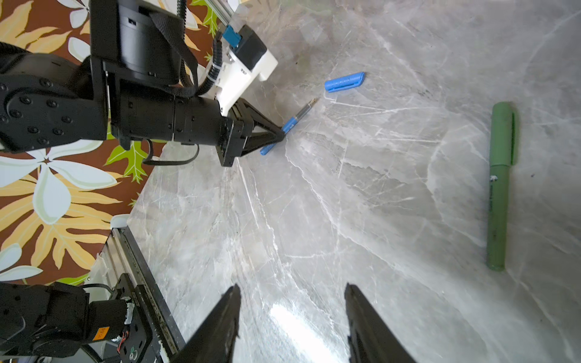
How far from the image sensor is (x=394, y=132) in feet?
0.791

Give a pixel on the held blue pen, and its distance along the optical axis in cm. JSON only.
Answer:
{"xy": [294, 122], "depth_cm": 33.0}

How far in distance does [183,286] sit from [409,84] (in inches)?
17.83

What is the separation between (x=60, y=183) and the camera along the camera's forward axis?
0.505 m

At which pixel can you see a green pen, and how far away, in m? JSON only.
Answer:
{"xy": [500, 188], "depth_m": 0.169}

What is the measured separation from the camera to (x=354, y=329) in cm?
8.2

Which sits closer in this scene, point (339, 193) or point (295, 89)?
point (339, 193)

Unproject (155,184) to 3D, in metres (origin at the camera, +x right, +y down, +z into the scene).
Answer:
(-0.365, 0.009, 0.555)

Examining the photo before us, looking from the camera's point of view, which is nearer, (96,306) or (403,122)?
(403,122)

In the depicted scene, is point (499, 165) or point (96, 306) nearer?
point (499, 165)

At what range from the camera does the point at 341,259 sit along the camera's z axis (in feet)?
0.747

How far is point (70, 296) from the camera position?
338 millimetres

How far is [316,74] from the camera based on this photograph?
34.5 centimetres

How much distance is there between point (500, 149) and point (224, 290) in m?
0.356

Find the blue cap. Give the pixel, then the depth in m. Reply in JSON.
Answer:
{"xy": [343, 83], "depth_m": 0.296}

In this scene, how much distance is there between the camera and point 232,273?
0.307 meters

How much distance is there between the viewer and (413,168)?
0.217 m

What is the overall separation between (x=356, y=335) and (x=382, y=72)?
29.2 cm

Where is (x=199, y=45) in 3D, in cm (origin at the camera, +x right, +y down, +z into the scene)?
(-29.0, -41.0, 65.9)

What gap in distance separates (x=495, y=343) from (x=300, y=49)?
0.442m
